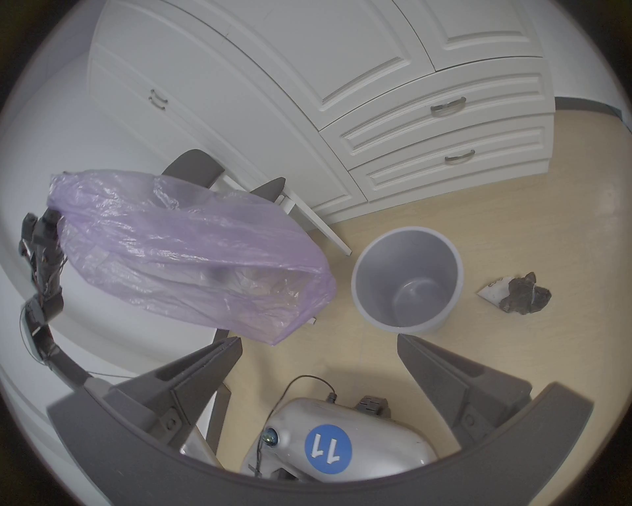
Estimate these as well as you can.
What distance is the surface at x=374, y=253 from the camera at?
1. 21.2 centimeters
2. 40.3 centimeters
2
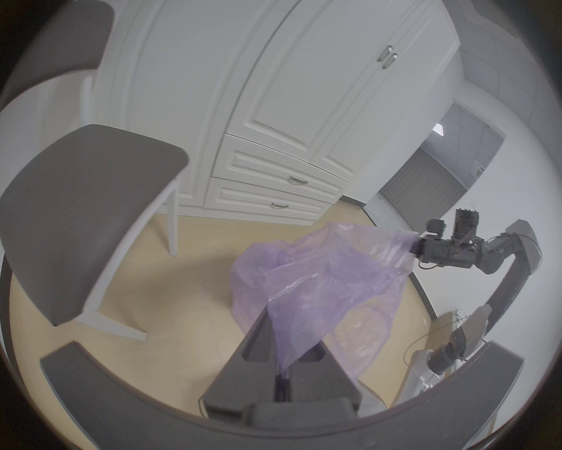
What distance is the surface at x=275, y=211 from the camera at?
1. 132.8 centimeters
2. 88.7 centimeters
2
